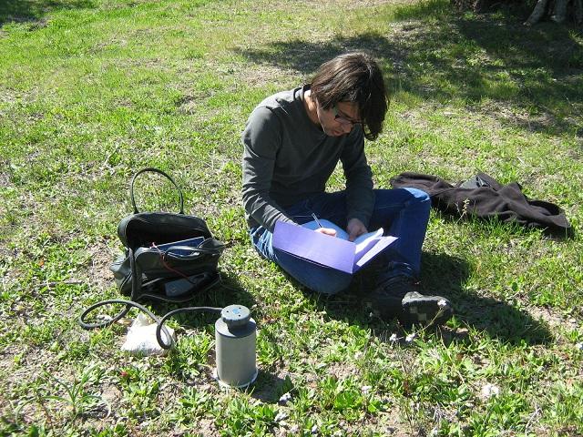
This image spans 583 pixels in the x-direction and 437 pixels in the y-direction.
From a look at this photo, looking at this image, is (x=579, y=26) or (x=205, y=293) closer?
(x=205, y=293)

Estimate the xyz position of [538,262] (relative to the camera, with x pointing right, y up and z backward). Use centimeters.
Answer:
(166, -30, -371)

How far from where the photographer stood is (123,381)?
9.00 ft

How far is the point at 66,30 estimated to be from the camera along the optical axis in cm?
1220

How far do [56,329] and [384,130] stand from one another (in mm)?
4257

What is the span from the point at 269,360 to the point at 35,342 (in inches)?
50.8

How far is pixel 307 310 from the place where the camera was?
332cm

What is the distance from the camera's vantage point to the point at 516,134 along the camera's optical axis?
20.1 ft

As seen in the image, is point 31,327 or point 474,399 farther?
point 31,327

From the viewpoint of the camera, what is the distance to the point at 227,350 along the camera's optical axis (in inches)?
101

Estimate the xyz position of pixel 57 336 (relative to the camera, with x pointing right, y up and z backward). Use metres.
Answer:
(-1.30, -0.66, -3.09)

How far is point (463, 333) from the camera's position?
10.2 ft

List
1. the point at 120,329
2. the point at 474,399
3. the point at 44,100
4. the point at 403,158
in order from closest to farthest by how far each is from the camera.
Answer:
the point at 474,399
the point at 120,329
the point at 403,158
the point at 44,100

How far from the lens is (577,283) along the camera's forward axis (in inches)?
138

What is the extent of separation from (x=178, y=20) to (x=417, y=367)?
11.8 metres

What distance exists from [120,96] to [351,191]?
4908 millimetres

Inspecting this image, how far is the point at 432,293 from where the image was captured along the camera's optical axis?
11.5 ft

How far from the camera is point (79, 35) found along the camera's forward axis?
1155cm

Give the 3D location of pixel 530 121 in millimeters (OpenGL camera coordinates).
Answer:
(2810, 1140, -6516)

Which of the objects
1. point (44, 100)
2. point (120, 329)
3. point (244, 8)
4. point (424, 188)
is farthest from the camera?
point (244, 8)

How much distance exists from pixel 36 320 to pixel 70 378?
2.09 ft

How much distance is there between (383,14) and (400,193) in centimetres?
976

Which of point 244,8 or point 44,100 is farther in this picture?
point 244,8
